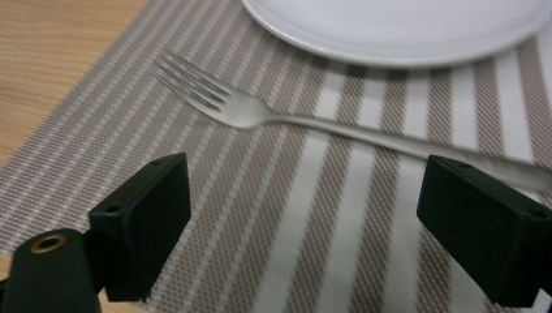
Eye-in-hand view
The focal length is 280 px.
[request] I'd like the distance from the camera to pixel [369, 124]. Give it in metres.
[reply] ~0.159 m
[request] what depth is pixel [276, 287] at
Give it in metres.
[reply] ~0.122 m
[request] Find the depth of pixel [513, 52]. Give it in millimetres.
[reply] ~176 mm
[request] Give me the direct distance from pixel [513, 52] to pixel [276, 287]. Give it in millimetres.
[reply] ~199 mm
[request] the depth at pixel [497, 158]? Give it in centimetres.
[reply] ~13.9 cm
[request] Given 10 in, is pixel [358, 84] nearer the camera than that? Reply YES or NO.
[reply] YES
